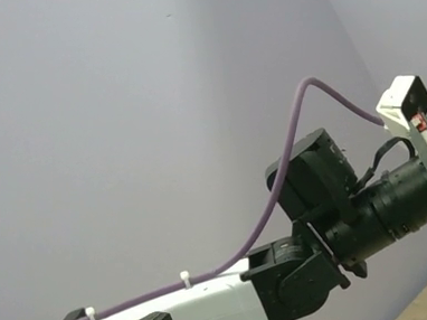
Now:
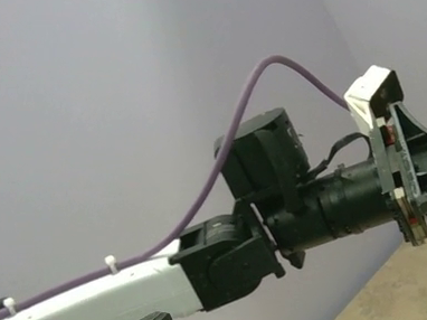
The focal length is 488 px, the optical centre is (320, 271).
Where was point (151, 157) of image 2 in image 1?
[191, 195]
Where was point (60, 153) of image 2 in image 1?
[109, 191]
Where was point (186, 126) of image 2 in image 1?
[225, 167]
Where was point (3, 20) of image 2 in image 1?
[66, 71]
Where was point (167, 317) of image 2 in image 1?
on the gripper
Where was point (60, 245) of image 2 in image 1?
[104, 276]
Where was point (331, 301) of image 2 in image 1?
out of view
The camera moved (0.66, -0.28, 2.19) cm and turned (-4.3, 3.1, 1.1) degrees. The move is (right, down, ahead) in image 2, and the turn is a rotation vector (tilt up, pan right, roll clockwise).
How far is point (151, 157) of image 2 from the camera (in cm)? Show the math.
Same point in image 1: (191, 195)
Lens distortion: small
With the camera's turn undone = (191, 195) rotated by (4.3, -3.1, -1.1) degrees = (158, 158)
Parallax in x = 158 - 151 = 7 px, too small to triangulate
Depth by eye ≈ 77.2 cm
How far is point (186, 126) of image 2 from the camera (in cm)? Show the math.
Same point in image 1: (225, 167)
Lens distortion: small
With the camera's turn undone = (225, 167) rotated by (4.3, -3.1, -1.1) degrees = (193, 129)
Parallax in x = 193 - 186 = 7 px, too small to triangulate
Depth by eye ≈ 79.6 cm
